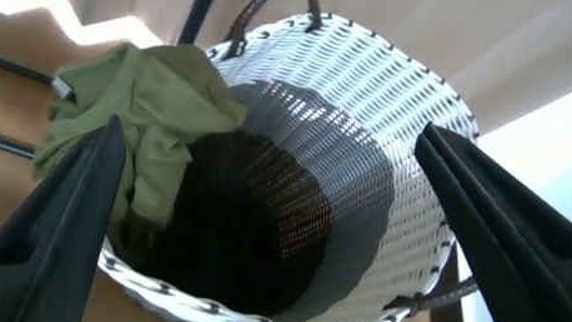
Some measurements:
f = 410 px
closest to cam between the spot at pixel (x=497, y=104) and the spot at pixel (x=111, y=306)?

the spot at pixel (x=111, y=306)

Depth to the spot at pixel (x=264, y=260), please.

roughly 856mm

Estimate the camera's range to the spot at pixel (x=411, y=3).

roughly 780mm

